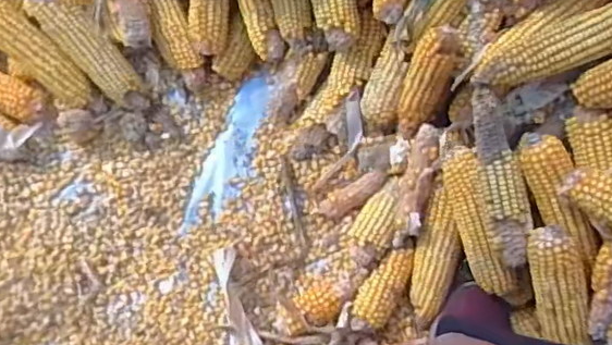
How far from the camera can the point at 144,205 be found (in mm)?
855

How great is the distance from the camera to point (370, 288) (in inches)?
31.38

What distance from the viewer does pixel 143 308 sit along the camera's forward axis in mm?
835

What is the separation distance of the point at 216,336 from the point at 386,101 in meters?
0.35

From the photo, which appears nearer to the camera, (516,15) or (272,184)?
(516,15)

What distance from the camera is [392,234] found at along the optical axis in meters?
0.80

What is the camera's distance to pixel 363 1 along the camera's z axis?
31.29 inches

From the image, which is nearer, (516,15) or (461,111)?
(516,15)

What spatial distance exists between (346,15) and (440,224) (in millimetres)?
265

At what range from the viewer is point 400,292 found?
2.636ft

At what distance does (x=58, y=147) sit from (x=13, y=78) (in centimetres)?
10.1

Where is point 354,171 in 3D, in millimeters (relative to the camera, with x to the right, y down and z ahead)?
(62, -2, 842)

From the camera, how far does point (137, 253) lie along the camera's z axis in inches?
33.28

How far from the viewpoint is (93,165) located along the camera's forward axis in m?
0.87

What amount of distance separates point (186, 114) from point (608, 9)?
0.53 meters

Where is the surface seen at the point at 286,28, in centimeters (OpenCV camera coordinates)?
(-2.3, -17.5, 80.3)

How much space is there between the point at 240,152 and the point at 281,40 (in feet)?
0.51

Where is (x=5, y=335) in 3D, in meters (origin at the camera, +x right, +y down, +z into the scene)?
(-0.357, 0.194, 0.820)

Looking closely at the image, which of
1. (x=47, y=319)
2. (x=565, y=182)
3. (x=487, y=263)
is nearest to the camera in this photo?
(x=565, y=182)

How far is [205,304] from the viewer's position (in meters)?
0.83

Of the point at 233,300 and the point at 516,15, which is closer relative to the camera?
the point at 516,15

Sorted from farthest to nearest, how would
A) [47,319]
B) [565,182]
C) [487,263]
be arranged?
[47,319] > [487,263] > [565,182]

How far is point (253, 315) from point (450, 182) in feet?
0.96
